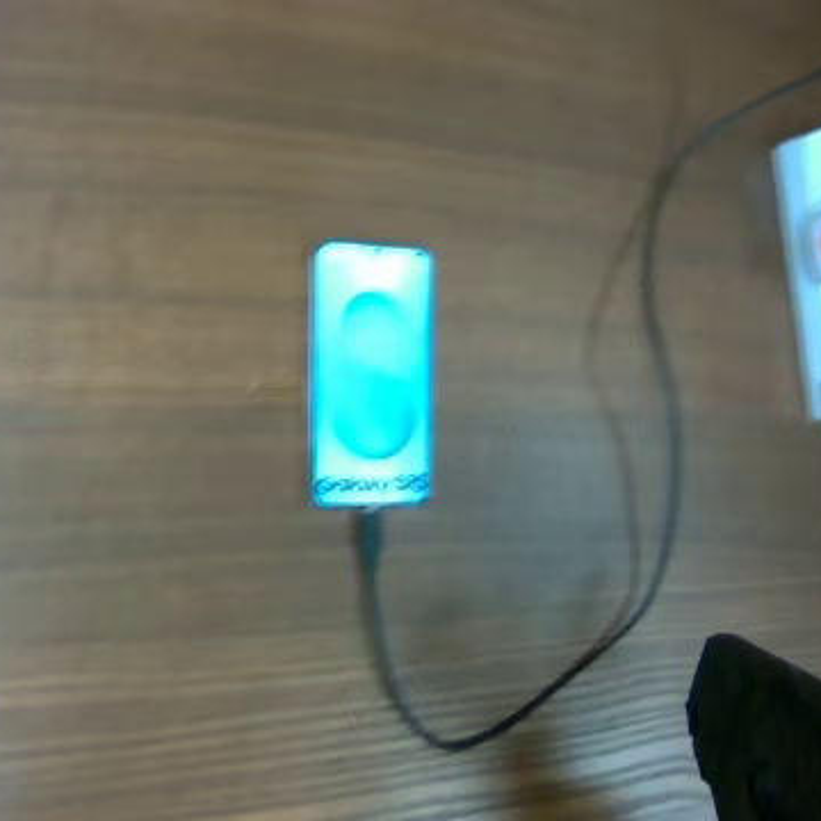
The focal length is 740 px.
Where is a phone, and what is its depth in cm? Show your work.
Location: (370, 345)
Opposite edges: (369, 505), (372, 245)
Size in the image = √((372 - 369)² + (505 - 245)²) = 260 px
Real size ≈ 14.5 cm
Distance = focal length · real size / size in the image = 740 · 14.5 / 260 = 41.3 cm
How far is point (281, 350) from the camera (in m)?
0.406
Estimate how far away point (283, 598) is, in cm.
40.4
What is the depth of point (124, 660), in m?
0.376
